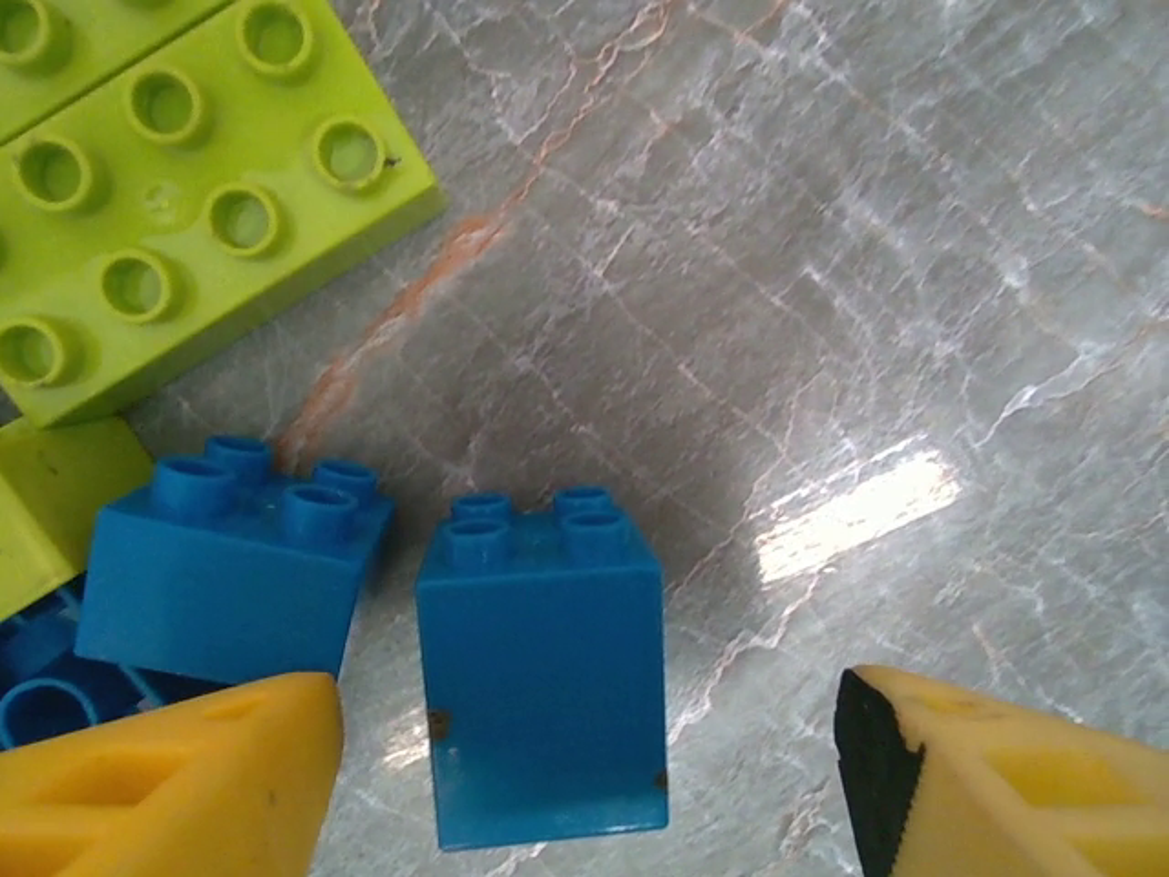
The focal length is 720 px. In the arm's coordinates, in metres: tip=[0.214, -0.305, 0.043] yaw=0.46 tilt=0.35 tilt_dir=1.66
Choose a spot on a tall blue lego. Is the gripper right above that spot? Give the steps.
Tall blue lego: at (545, 686)
Where the gripper would land: (584, 706)
Offset right in the picture ≈ -0.005 m
Offset up in the picture ≈ 0.004 m
Picture right, in the arm's axes = (cos(yaw), sin(yaw)) = (cos(0.46), sin(0.46)) = (0.896, 0.444)
Picture up, in the arm's axes = (-sin(yaw), cos(yaw)) = (-0.444, 0.896)
Move = offset right · picture right + offset up · picture up = -0.005 · (0.896, 0.444) + 0.004 · (-0.444, 0.896) = (-0.006, 0.001) m
Target = tip + move = (0.214, -0.305) + (-0.006, 0.001) = (0.208, -0.304) m
Distance to move = √((-0.006)² + 0.001²) = 0.006 m
Lined up (within 0.02 m)? 0.006 < 0.02, so yes
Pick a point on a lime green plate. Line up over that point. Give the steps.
Lime green plate: at (192, 192)
Where the gripper would land: (584, 706)
Offset right in the picture ≈ -0.048 m
Offset up in the picture ≈ 0.067 m
Picture right, in the arm's axes = (cos(yaw), sin(yaw)) = (cos(0.46), sin(0.46)) = (0.896, 0.444)
Picture up, in the arm's axes = (-sin(yaw), cos(yaw)) = (-0.444, 0.896)
Move = offset right · picture right + offset up · picture up = -0.048 · (0.896, 0.444) + 0.067 · (-0.444, 0.896) = (-0.073, 0.039) m
Target = tip + move = (0.214, -0.305) + (-0.073, 0.039) = (0.141, -0.266) m
Distance to move = √((-0.073)² + 0.039²) = 0.083 m
Lined up already (within 0.02 m)? 0.083 ≥ 0.02, so no
